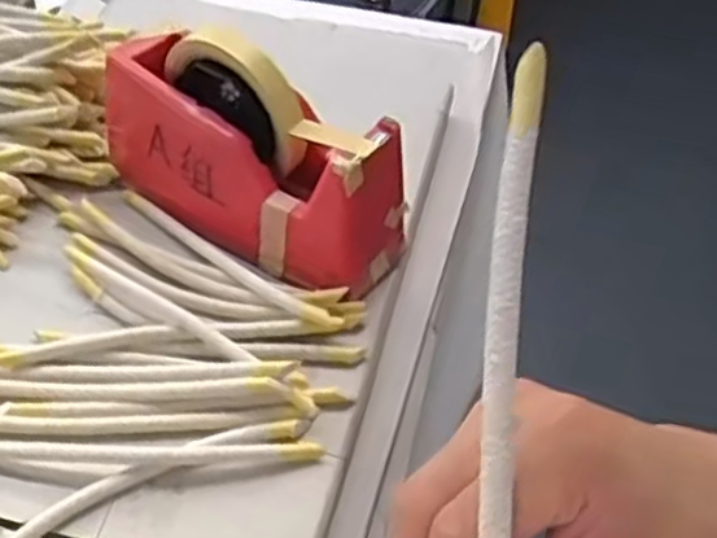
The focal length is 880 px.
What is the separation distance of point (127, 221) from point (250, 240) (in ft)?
0.29

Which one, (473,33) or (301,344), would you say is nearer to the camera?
(301,344)

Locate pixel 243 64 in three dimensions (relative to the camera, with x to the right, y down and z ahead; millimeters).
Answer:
(-64, -113, 493)

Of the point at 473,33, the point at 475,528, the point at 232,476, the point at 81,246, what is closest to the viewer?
the point at 475,528

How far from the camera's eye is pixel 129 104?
0.54m

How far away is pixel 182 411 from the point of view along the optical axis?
1.490ft

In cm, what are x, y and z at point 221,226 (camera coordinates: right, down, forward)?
(-8.6, -2.7, 54.5)

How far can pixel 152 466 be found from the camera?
42.7 cm

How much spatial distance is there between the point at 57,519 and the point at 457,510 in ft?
0.78

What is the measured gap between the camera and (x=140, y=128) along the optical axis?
1.796 feet

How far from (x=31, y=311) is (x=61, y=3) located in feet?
1.48

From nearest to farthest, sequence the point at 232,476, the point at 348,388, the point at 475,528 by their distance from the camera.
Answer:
the point at 475,528
the point at 232,476
the point at 348,388

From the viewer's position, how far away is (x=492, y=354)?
25.3 cm

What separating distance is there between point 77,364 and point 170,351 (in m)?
0.05

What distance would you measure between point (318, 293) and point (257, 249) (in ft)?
0.18

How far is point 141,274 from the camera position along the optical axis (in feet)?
1.71

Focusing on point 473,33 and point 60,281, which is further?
point 473,33

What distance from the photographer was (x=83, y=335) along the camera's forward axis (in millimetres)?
483

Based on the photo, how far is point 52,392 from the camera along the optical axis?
1.510 feet

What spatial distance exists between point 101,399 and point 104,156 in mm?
198

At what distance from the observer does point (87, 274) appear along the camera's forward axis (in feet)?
1.70

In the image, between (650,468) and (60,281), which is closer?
(650,468)

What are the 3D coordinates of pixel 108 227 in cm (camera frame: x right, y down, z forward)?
(-15.6, -2.6, 54.0)
